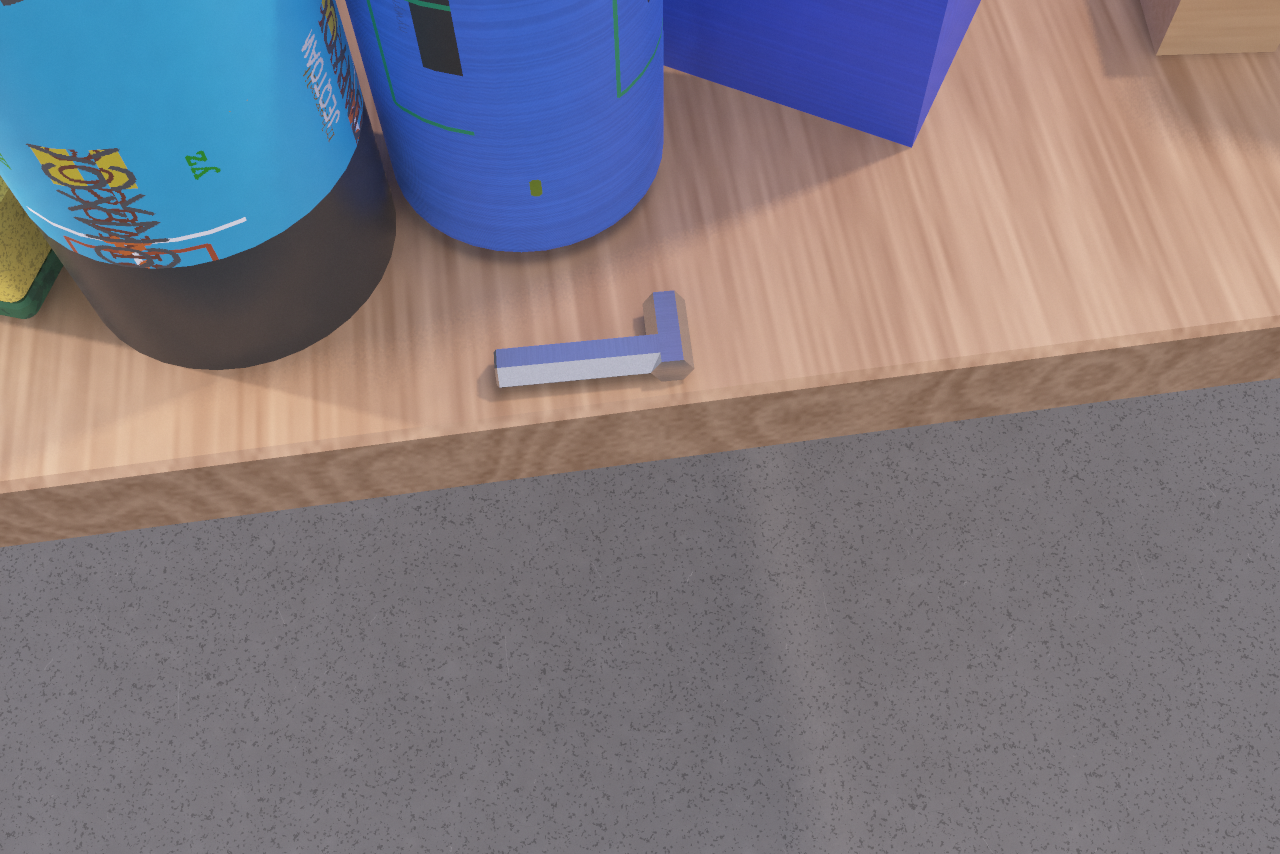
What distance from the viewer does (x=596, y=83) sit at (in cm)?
26.6

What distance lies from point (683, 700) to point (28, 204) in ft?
2.656

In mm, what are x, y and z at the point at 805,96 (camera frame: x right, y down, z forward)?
(42, -84, 328)

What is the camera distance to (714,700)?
1010 mm

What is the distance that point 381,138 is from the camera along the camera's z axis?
332 mm

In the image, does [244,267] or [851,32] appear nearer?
[244,267]

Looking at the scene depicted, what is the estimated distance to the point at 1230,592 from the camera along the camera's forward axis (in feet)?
3.426

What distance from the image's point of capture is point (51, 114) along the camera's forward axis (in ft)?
0.736

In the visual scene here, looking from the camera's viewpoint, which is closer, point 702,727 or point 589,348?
point 589,348

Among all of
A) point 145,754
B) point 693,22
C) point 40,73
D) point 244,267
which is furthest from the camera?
point 145,754

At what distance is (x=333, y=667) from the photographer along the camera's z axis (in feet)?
3.374

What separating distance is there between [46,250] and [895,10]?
8.05 inches

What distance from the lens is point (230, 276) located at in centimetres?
27.0

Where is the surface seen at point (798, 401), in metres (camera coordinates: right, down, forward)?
(0.037, -0.006, 0.301)

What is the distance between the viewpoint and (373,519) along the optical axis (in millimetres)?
1090

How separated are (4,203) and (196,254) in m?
0.059

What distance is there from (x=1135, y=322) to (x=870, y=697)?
2.455 feet
